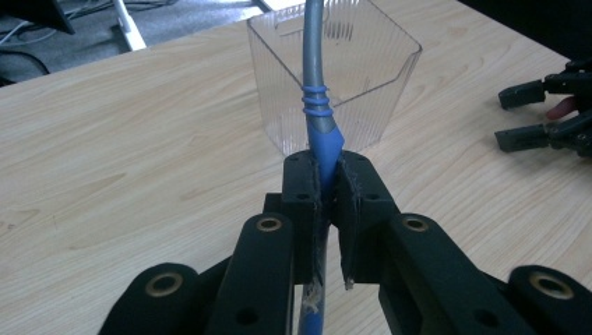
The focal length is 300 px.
farther one between the spot at column 279, row 97 and the spot at column 243, row 191	The spot at column 243, row 191.
